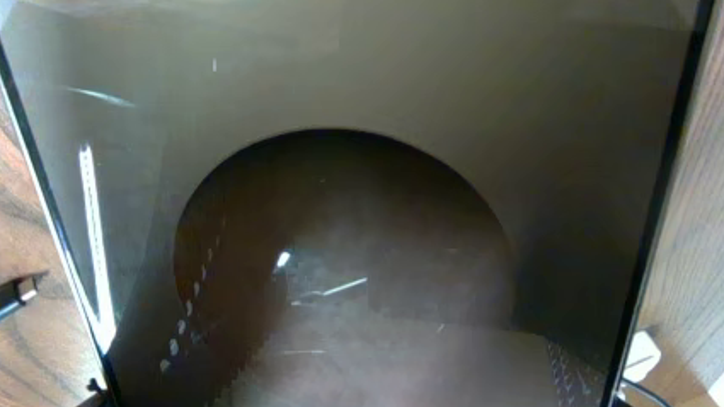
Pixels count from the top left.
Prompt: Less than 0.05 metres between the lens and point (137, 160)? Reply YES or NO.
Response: NO

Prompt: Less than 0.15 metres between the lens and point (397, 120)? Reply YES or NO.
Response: YES

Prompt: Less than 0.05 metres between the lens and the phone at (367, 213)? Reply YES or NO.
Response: NO

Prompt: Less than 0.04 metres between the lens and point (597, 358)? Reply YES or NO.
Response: NO

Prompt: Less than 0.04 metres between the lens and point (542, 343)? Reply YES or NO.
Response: NO

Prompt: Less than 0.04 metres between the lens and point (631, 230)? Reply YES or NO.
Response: NO

